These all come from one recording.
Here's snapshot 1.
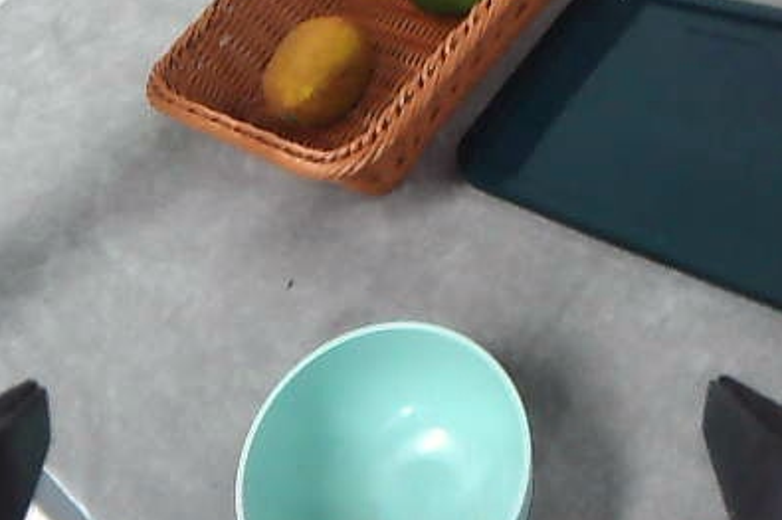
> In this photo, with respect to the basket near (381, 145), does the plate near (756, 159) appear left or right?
Right.
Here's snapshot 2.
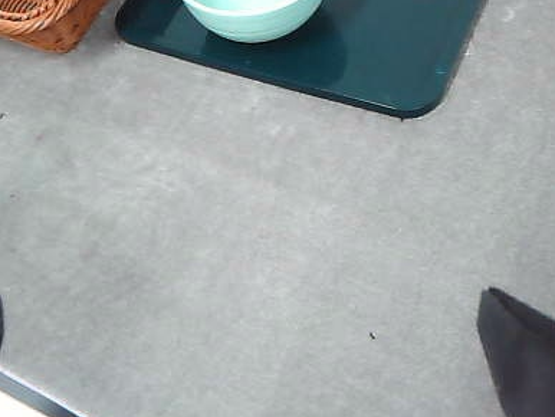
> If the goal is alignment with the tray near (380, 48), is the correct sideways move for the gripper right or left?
Right.
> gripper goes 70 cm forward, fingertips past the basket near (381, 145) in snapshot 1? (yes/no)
Yes.
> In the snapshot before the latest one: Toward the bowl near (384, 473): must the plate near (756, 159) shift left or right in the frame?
Left.
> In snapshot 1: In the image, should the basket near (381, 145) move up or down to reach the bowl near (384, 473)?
Down.
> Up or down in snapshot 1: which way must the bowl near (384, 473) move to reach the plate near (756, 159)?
Up.
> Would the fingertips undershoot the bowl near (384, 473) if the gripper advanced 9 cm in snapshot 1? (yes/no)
Yes.
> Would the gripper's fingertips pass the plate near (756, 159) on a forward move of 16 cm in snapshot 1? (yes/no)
No.
